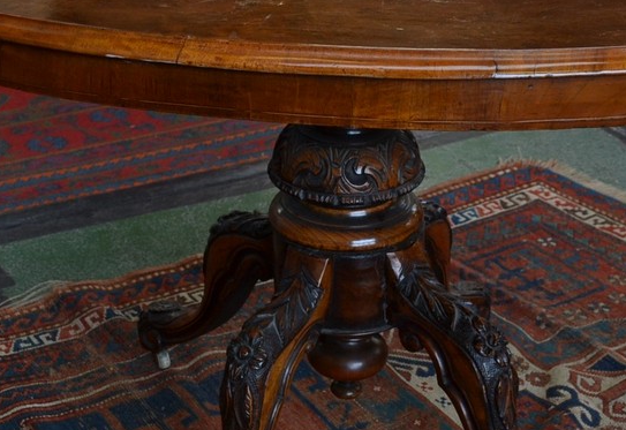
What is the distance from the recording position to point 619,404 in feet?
5.34

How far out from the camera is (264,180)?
7.51ft

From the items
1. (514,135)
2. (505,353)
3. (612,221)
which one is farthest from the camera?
(514,135)

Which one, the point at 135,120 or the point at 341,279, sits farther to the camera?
the point at 135,120

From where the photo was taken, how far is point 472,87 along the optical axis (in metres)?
0.91

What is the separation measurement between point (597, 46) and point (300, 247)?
53cm

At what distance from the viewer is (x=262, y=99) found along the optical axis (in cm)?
94

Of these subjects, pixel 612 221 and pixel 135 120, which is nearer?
pixel 612 221

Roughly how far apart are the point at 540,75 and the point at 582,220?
125cm

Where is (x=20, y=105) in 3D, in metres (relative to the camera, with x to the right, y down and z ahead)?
(-0.63, -0.24, 2.69)

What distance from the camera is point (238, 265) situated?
160cm

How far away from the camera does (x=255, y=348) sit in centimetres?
132

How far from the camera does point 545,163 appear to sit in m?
2.33

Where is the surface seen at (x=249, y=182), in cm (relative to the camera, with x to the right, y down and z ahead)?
(-12, -6, 228)

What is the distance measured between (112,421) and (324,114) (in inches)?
31.8

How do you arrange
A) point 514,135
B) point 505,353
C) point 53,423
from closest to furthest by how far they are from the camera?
1. point 505,353
2. point 53,423
3. point 514,135

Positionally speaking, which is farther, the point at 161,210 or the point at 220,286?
the point at 161,210

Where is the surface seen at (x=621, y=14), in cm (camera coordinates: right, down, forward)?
(25, -17, 100)

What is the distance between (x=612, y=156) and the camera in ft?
7.83

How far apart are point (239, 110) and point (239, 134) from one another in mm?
1566

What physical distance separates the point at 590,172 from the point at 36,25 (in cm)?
153

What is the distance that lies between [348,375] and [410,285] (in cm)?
14

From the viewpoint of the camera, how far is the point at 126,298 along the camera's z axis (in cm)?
190
